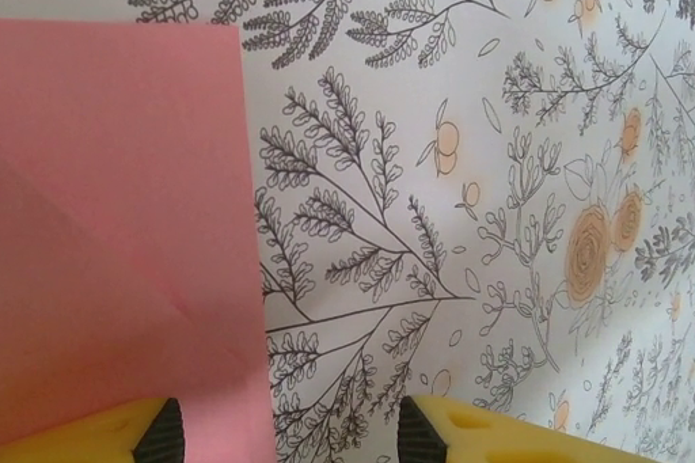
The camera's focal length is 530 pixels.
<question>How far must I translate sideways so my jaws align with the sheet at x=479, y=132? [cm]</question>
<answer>right by 5.3cm</answer>
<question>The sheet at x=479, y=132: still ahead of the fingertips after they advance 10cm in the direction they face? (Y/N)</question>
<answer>N</answer>
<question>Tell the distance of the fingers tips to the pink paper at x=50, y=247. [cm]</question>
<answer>approximately 5.0cm</answer>
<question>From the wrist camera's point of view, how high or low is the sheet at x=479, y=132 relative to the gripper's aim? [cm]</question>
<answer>up by 3.1cm</answer>
